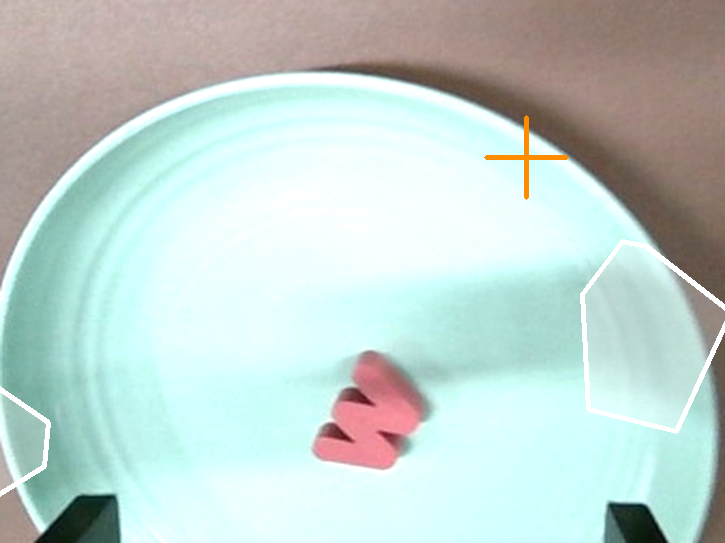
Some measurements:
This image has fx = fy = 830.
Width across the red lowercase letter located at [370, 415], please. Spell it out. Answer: Twenty-three millimetres.
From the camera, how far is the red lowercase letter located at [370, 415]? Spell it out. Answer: Two hundred thirty-nine millimetres.
